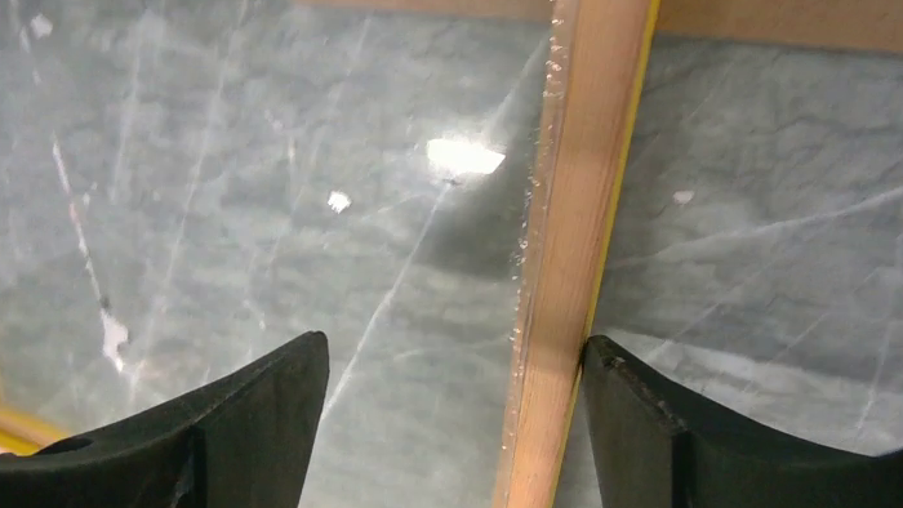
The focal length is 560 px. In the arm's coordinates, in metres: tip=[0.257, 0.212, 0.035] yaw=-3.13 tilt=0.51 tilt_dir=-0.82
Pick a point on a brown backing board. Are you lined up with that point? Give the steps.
Brown backing board: at (870, 16)
Spot straight below the gripper: (487, 298)
Error right in the image ≈ 0.078 m
Error up in the image ≈ 0.080 m
Image right, in the arm's axes = (cos(yaw), sin(yaw)) = (cos(-3.13), sin(-3.13)) = (-1.000, -0.012)
Image up, in the arm's axes = (-sin(yaw), cos(yaw)) = (0.012, -1.000)
Move = error right × image right + error up × image up = 0.078 × (-1.000, -0.012) + 0.080 × (0.012, -1.000) = (-0.077, -0.081) m
Goal = tip + move = (0.257, 0.212) + (-0.077, -0.081) = (0.180, 0.131) m
Length of the move = √((-0.077)² + (-0.081)²) = 0.112 m
Lined up (within 0.02 m)? 0.112 ≥ 0.02, so no
